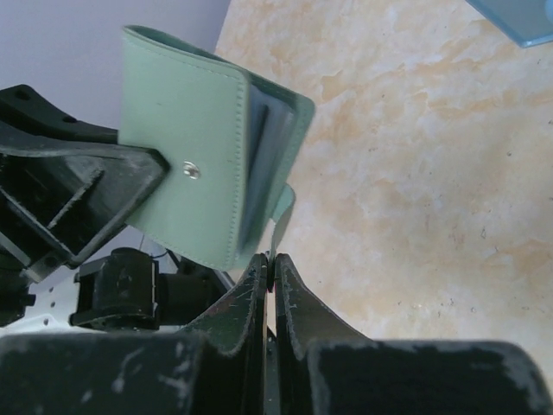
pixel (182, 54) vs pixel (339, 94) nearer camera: pixel (182, 54)
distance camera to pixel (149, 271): 412 mm
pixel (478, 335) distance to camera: 216 mm
